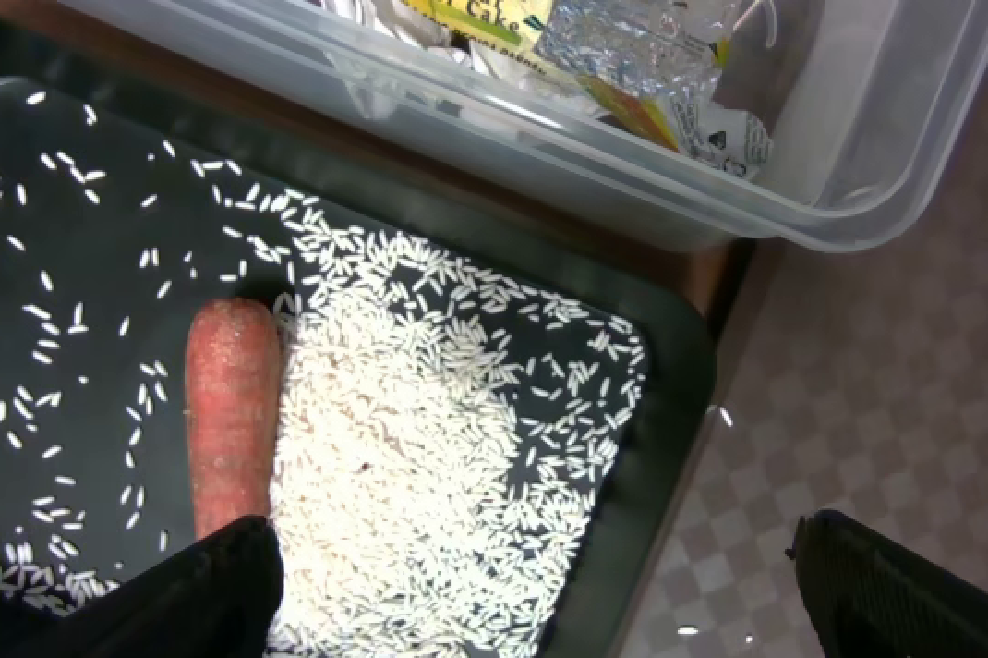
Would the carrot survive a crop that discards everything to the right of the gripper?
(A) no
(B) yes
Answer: (B) yes
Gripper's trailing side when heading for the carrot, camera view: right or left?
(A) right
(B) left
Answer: (A) right
